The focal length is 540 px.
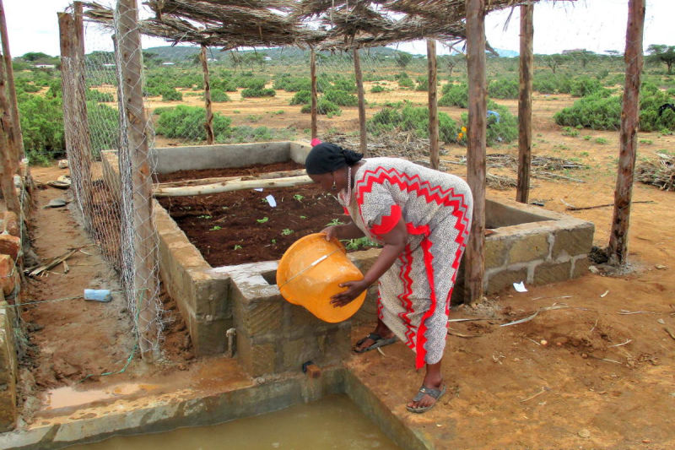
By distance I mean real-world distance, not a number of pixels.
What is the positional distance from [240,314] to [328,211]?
2738 mm

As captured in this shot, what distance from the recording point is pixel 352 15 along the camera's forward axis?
614cm

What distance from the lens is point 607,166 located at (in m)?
10.8

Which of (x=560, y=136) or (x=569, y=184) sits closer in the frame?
(x=569, y=184)

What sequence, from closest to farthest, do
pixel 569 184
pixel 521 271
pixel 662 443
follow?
pixel 662 443
pixel 521 271
pixel 569 184

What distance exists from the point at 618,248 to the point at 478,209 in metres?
1.97

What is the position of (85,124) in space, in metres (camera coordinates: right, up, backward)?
(-2.82, 1.12, -6.07)

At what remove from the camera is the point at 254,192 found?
6.62 m

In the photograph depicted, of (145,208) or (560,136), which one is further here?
(560,136)

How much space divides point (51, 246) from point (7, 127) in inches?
56.1

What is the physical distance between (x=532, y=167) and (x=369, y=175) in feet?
29.2

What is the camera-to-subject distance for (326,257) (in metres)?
2.87

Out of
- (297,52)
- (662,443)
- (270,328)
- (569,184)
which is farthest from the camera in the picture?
(297,52)

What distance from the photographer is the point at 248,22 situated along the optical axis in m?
6.14

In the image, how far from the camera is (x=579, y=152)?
40.9ft

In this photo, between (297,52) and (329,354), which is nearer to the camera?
(329,354)

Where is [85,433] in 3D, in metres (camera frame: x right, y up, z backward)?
(-1.35, -1.12, -2.91)

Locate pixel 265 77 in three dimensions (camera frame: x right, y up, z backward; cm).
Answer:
(-499, 1022, -3756)

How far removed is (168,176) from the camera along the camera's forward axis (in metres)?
8.24

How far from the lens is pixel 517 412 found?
2.90 meters

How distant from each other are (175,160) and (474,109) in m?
5.76

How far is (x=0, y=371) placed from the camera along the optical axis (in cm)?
269

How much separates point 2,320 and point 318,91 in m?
20.5
